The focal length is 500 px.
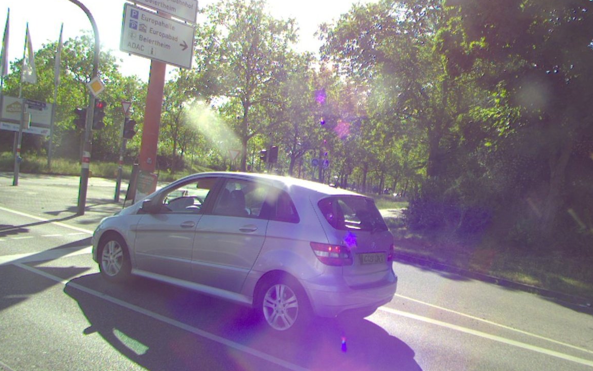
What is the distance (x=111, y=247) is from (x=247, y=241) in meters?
2.29

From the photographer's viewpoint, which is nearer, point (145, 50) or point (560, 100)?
point (560, 100)

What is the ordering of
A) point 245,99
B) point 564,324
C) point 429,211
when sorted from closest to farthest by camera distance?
1. point 564,324
2. point 429,211
3. point 245,99

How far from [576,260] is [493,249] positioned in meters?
2.23

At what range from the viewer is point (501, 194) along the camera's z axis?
15.9 meters

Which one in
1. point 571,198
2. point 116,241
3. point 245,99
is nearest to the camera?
point 116,241

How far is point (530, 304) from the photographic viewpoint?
9027mm

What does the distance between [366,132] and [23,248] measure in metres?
24.0

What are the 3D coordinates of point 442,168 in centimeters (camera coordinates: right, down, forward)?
(897, -103, 3040)

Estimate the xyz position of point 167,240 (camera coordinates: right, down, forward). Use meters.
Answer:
(-1.52, 0.63, 6.10)

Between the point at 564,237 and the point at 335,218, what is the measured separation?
10404 millimetres

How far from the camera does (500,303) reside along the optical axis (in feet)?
28.7

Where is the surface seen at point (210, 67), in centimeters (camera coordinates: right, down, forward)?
(-577, -772, 3476)

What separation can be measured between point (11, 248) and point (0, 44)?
31469mm

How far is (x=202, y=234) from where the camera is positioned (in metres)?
5.79

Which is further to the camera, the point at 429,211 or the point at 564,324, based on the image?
the point at 429,211

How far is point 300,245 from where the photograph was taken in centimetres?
506

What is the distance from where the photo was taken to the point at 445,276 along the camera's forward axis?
1125cm

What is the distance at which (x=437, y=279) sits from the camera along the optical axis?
1074 centimetres

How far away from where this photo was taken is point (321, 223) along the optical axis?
198 inches

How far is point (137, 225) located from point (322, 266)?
2.72m

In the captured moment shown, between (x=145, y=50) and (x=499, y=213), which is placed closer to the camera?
(x=145, y=50)

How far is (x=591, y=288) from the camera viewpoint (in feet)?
34.3
